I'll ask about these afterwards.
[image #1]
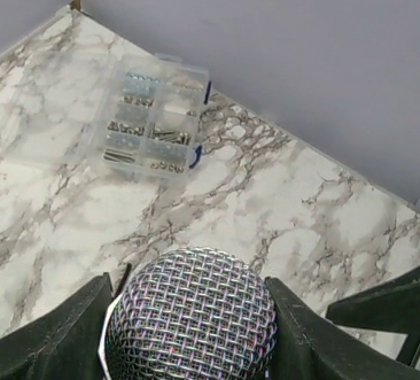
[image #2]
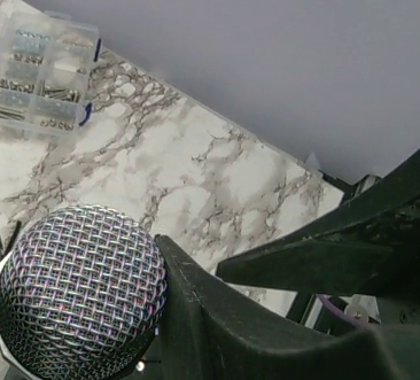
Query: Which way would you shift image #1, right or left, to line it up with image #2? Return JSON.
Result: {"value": "left"}
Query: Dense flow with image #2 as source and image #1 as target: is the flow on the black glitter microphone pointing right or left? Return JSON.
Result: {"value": "right"}
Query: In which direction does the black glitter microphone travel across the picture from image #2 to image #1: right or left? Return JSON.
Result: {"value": "right"}
